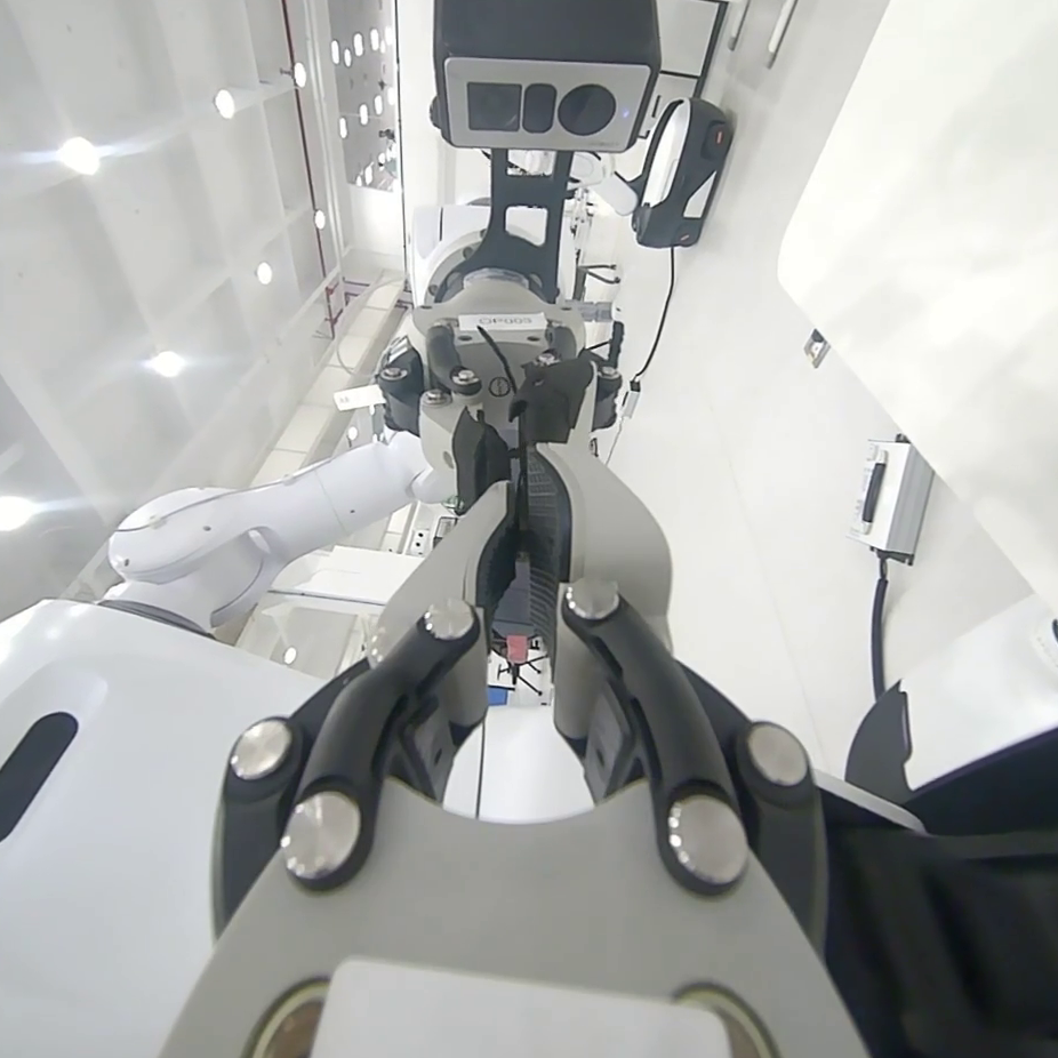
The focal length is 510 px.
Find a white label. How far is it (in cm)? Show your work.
Position in the image: (405, 1040)
Endpoints: (317, 1038), (726, 1038)
Span in the image = 726 − 317 = 409 px
Real span ≈ 3.6 cm
Distance = focal length × real span / span in the image = 510 × 3.6 / 409 = 4.5 cm
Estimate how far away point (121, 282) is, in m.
4.679
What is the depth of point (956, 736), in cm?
60.6
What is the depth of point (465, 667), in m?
0.085
